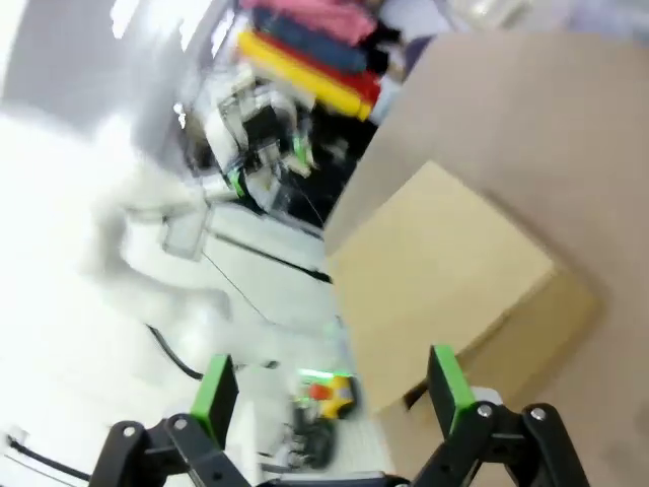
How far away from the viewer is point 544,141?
36.2 cm

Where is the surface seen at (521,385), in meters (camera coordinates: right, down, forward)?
(0.181, 0.123, 0.289)

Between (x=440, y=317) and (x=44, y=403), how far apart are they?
5.397 feet

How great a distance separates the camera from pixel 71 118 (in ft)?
7.636

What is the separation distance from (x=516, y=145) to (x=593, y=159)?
0.128 metres

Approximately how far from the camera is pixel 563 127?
337 mm

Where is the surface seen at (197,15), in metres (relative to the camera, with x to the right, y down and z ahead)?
(-1.715, -3.156, 4.000)

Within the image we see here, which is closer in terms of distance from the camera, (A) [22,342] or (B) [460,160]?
(B) [460,160]

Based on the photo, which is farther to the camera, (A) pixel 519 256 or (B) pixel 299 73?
(B) pixel 299 73

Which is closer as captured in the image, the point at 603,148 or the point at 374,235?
the point at 603,148

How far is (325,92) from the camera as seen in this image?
5.384 ft

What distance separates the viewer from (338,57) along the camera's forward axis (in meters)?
1.615

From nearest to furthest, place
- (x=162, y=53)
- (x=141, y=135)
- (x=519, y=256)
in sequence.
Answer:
(x=519, y=256), (x=162, y=53), (x=141, y=135)

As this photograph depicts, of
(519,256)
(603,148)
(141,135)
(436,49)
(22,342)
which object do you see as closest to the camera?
(519,256)

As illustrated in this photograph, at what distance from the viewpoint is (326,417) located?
2.879 ft

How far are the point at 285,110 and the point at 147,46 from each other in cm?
365.9

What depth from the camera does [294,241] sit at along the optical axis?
209.4cm

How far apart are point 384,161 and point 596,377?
0.629 metres

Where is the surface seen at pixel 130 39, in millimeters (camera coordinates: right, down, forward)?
(-1795, -1954, 2641)

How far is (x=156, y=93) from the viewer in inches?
165.54

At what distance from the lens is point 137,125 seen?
408.7cm

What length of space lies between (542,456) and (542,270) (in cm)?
18.5

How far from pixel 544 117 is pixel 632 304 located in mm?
260
